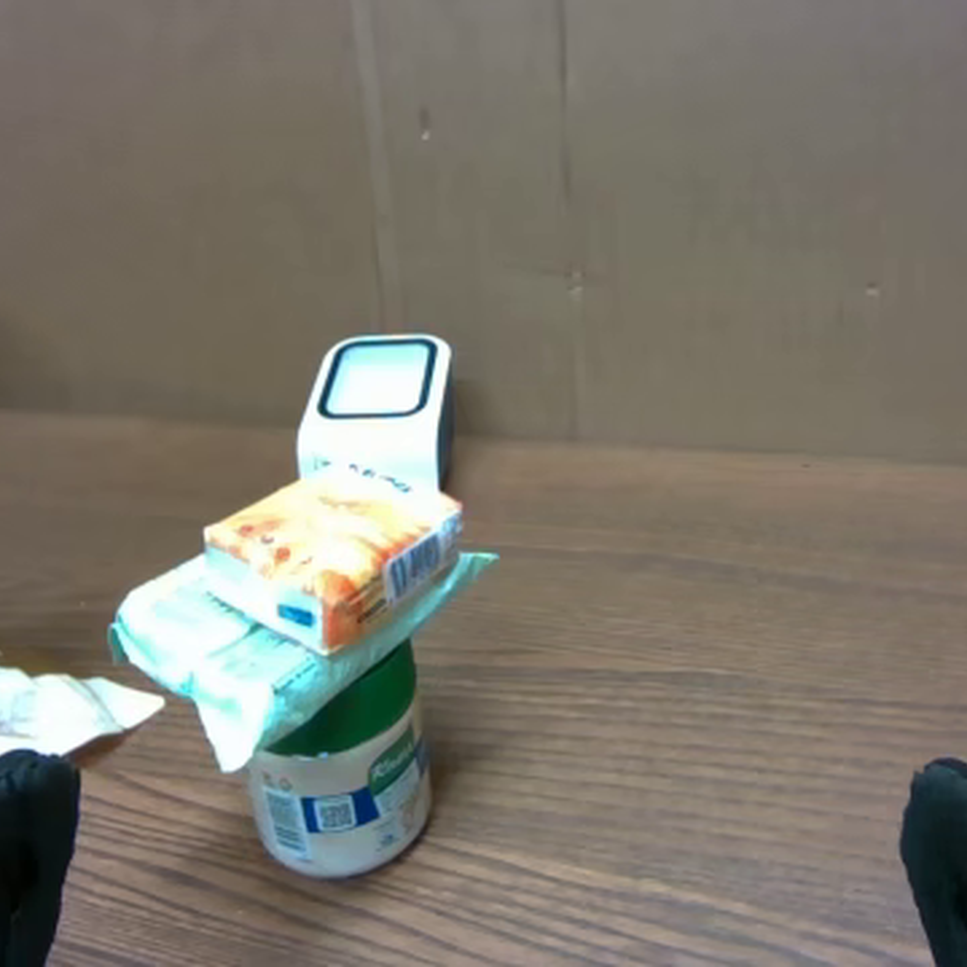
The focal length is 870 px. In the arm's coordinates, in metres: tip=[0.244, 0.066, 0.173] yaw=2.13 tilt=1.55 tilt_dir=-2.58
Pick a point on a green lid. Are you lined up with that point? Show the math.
Green lid: at (372, 702)
Going straight down, the gripper lands: below the picture
Gap right in the picture ≈ -0.049 m
Gap up in the picture ≈ 0.158 m
Picture right, in the arm's axes = (cos(yaw), sin(yaw)) = (cos(2.13), sin(2.13)) = (-0.531, 0.848)
Picture up, in the arm's axes = (-sin(yaw), cos(yaw)) = (-0.848, -0.531)
Move = gap right * picture right + gap up * picture up = -0.049 * (-0.531, 0.848) + 0.158 * (-0.848, -0.531) = (-0.108, -0.125) m
Target = tip + move = (0.244, 0.066) + (-0.108, -0.125) = (0.136, -0.059) m
Length of the move = sqrt((-0.108)^2 + (-0.125)^2) = 0.165 m
Lined up (within 0.02 m)? 0.165 >= 0.02, so no
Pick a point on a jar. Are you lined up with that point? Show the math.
Jar: at (342, 774)
Going straight down, the gripper lands: below the picture
Gap right in the picture ≈ -0.060 m
Gap up in the picture ≈ 0.147 m
Picture right, in the arm's axes = (cos(yaw), sin(yaw)) = (cos(2.13), sin(2.13)) = (-0.531, 0.848)
Picture up, in the arm's axes = (-sin(yaw), cos(yaw)) = (-0.848, -0.531)
Move = gap right * picture right + gap up * picture up = -0.060 * (-0.531, 0.848) + 0.147 * (-0.848, -0.531) = (-0.093, -0.129) m
Target = tip + move = (0.244, 0.066) + (-0.093, -0.129) = (0.151, -0.063) m
Length of the move = sqrt((-0.093)^2 + (-0.129)^2) = 0.159 m
Lined up (within 0.02 m)? 0.159 >= 0.02, so no
